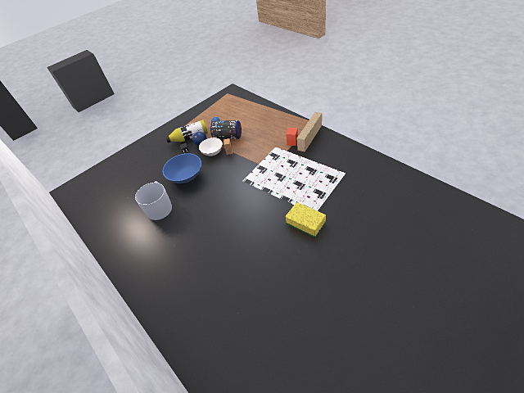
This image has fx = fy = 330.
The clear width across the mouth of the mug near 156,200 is 0.095 m.
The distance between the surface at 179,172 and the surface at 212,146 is 0.173 m.
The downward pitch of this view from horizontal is 48 degrees.
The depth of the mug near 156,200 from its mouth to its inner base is 0.078 m.
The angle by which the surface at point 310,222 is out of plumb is 89 degrees.
